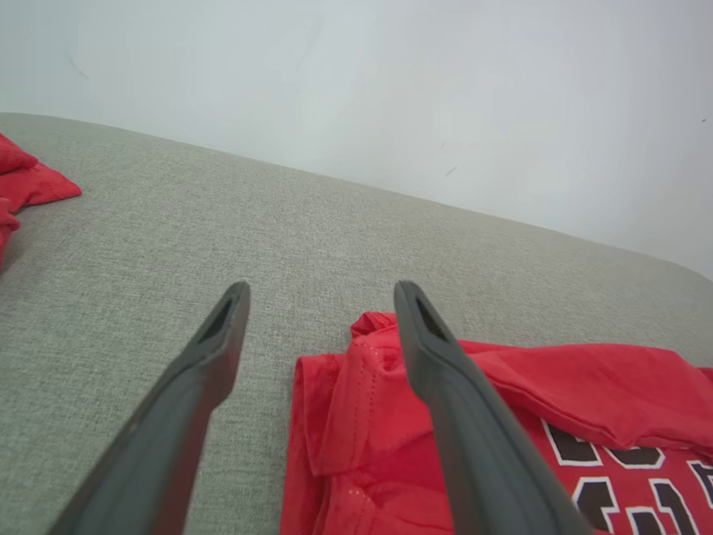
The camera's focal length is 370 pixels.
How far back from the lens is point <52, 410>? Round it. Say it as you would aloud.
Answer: Thirteen centimetres
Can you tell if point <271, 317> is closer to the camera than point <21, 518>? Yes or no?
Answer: No
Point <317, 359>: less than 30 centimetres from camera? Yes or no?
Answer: Yes
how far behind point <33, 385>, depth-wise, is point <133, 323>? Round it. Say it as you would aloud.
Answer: Three centimetres
